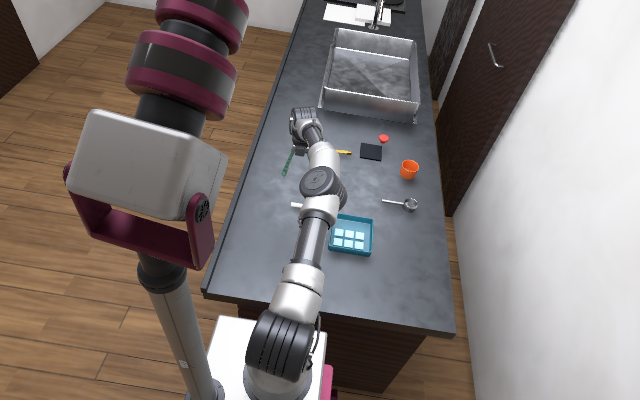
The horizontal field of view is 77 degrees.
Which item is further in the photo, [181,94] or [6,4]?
[6,4]

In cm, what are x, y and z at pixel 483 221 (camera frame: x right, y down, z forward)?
(95.7, 12.6, 235.7)

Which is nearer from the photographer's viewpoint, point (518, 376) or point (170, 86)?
point (170, 86)

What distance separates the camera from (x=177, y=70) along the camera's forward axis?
38.4 cm

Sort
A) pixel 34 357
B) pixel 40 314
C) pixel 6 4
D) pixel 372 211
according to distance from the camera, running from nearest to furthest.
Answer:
pixel 372 211
pixel 34 357
pixel 40 314
pixel 6 4

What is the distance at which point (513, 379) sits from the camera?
69.54 inches

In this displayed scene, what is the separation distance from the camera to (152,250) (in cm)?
45.0

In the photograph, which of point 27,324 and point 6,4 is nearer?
point 27,324

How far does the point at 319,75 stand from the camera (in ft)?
7.353

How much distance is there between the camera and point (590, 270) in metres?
1.399

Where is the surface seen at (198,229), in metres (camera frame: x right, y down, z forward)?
(-0.123, 0.030, 0.409)

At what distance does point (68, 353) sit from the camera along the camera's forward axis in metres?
2.014

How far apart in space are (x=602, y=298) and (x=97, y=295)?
7.705ft

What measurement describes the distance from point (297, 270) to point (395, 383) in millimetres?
1513

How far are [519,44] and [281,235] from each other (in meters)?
1.664

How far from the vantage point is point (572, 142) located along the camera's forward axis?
1624mm

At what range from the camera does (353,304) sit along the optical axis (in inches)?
53.21

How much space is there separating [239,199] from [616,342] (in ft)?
4.436

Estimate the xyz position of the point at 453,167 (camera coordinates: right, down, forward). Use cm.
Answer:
(95.9, -23.4, 289.4)

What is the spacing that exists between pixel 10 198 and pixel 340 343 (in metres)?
2.349

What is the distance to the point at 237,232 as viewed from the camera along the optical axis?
58.68 inches

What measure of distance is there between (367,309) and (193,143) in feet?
3.576

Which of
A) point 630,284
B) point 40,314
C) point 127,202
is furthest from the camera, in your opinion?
point 40,314
